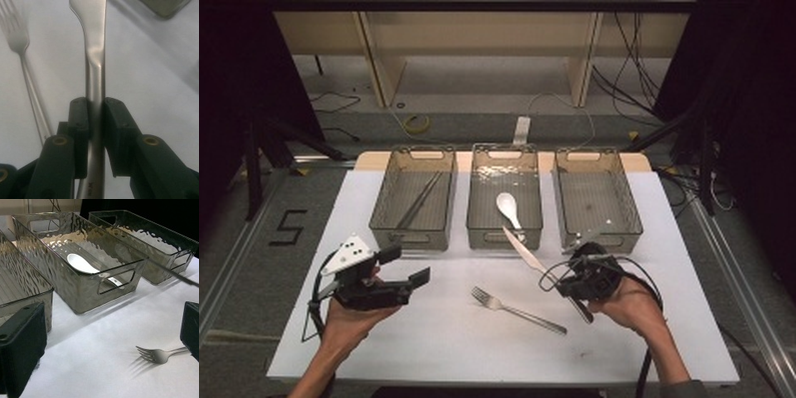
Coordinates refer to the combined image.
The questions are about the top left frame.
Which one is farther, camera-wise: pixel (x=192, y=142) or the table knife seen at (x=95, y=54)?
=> Pixel (x=192, y=142).
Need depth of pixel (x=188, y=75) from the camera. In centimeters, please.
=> Around 18.3cm.
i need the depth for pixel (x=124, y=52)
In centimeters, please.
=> Around 18.7cm.
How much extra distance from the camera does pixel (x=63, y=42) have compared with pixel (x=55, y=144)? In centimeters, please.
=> Around 12.4cm.
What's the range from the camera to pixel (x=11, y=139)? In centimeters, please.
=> Around 16.8cm.
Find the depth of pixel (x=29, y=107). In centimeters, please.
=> Around 17.4cm.
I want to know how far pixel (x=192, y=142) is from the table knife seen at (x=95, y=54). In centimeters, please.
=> Around 12.7cm.
